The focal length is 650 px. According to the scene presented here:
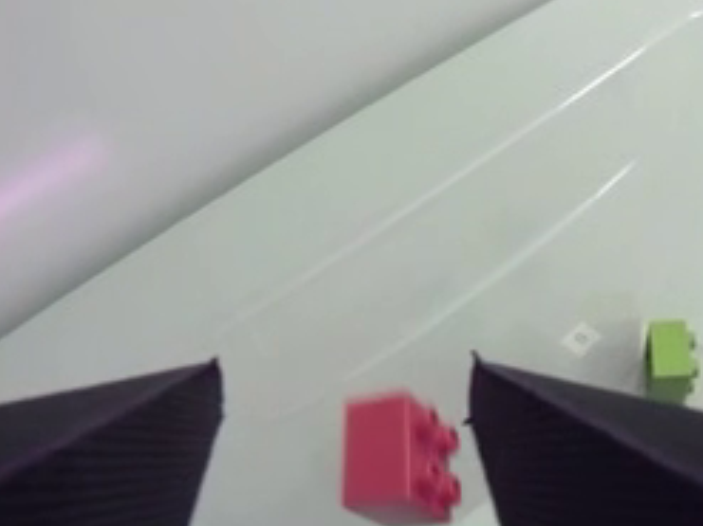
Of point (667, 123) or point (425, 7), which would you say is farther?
point (425, 7)

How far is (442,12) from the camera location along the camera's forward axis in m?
0.514

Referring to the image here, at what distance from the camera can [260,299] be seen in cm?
40.9

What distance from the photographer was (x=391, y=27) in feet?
1.629

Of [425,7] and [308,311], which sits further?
[425,7]

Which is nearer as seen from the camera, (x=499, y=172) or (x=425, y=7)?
(x=499, y=172)

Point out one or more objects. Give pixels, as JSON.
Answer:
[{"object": "red brick", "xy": [399, 453]}]

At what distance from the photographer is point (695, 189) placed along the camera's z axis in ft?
1.223

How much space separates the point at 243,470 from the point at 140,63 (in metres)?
0.268

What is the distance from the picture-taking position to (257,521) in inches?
12.29

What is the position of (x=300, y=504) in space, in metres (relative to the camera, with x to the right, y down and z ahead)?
(-0.026, 0.124, 0.313)

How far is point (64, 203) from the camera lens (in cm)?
42.9

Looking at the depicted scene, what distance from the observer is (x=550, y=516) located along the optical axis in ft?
0.254

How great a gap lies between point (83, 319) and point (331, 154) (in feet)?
0.728

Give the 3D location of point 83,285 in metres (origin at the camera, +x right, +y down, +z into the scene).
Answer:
(-0.202, 0.020, 0.459)

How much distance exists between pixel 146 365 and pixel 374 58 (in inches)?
11.71

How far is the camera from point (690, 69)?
1.461ft

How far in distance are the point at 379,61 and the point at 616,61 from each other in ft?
0.641
